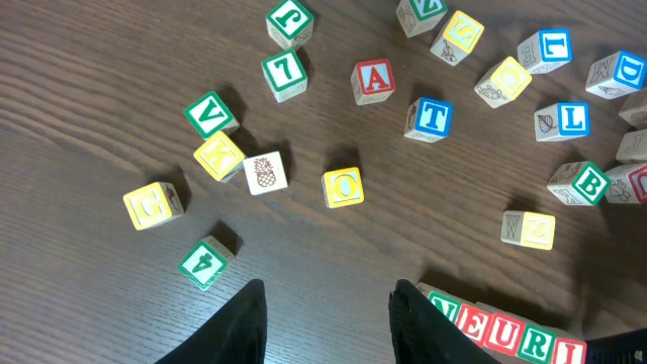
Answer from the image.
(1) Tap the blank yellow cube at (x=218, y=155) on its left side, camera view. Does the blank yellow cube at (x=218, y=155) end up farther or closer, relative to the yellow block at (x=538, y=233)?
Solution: Closer.
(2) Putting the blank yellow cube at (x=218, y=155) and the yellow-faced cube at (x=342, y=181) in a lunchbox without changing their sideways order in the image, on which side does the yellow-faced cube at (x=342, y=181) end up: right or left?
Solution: Right.
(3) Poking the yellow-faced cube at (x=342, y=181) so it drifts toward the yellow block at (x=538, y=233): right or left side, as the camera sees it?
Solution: Left.
